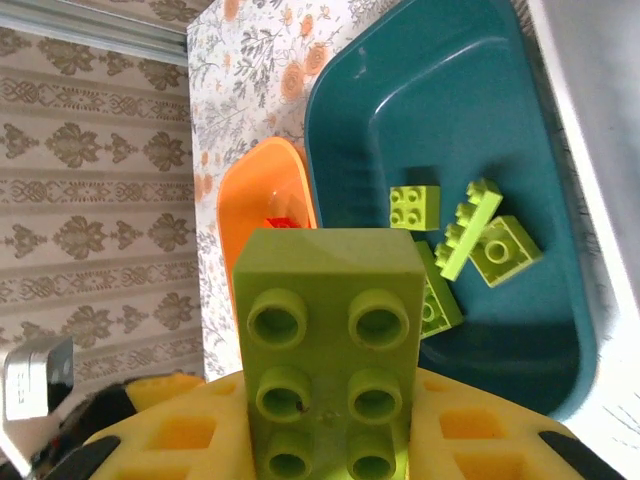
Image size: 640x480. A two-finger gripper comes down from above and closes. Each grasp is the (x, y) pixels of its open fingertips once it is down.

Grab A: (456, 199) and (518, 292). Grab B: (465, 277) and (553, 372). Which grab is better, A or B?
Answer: A

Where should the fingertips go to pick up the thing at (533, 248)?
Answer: [[461, 191], [519, 288]]

